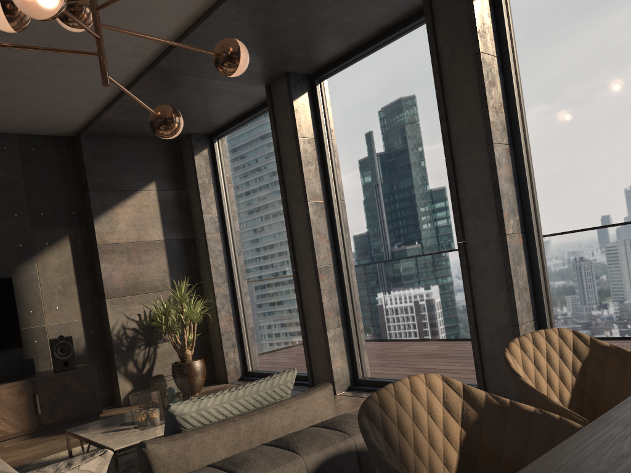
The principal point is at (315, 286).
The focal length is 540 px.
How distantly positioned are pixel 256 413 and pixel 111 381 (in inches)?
188

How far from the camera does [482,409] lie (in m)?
1.38

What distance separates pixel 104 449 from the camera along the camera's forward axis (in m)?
1.46

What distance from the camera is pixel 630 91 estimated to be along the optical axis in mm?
3179

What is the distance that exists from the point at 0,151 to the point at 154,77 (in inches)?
82.8

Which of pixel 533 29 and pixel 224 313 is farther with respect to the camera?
pixel 224 313

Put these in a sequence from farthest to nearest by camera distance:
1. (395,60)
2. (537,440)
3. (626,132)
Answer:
(395,60) > (626,132) > (537,440)

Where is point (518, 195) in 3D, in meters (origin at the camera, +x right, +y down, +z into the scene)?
(1.38, -0.62, 3.70)

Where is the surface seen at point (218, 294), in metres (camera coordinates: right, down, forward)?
(-1.16, 0.10, 6.50)

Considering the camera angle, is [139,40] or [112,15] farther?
[139,40]

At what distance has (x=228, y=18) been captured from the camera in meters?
3.84

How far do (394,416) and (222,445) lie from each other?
2.43ft

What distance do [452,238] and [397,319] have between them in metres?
0.92

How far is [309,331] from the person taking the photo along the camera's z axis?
5262 mm

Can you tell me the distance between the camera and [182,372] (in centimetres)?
596

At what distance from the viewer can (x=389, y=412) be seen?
4.04 feet

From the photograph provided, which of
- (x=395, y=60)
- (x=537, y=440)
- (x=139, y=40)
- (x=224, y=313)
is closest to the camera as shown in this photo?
(x=537, y=440)

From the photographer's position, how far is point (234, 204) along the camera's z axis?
6459mm

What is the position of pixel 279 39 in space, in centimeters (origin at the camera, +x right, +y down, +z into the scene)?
(-28, -195, 430)

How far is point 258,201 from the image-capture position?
6089mm

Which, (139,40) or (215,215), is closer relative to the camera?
(139,40)

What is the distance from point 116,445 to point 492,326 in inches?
99.5

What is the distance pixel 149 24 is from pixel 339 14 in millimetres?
1372
